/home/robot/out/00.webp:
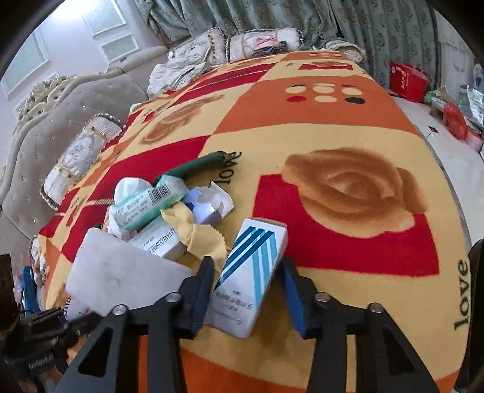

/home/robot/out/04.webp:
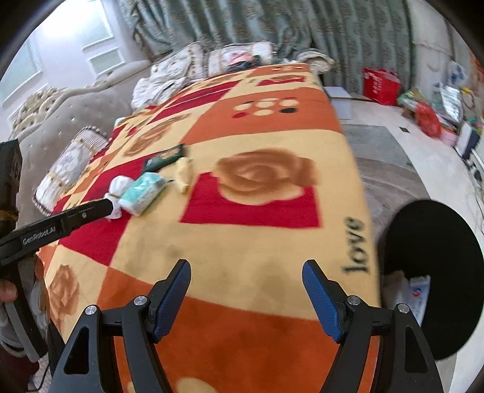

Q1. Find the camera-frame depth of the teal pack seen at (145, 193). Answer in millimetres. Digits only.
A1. 241

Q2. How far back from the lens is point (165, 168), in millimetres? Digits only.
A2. 311

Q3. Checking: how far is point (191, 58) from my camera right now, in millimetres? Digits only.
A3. 1318

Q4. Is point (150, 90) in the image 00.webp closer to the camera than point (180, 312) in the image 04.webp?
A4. No.

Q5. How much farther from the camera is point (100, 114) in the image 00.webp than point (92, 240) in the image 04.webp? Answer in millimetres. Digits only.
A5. 575

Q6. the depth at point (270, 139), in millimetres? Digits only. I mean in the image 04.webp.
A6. 276

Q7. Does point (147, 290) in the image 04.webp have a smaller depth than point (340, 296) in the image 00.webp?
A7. No.

